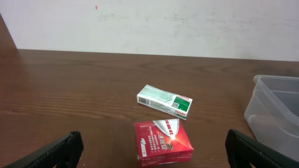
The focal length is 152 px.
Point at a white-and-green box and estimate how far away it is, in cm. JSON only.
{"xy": [164, 101], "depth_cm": 33.3}
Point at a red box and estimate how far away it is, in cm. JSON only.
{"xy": [163, 141], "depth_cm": 24.0}
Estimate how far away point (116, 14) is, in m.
0.523
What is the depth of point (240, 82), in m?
0.465
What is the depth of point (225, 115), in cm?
34.2
